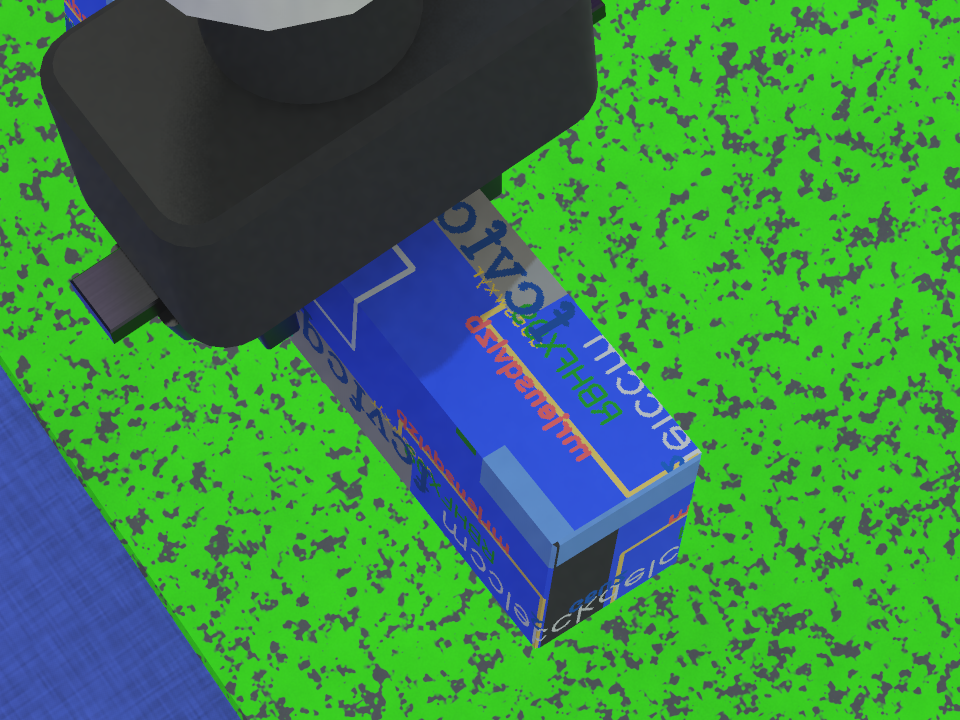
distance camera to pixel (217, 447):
109.4 centimeters
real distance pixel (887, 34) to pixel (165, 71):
45.1 centimeters
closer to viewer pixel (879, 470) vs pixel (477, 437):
pixel (477, 437)
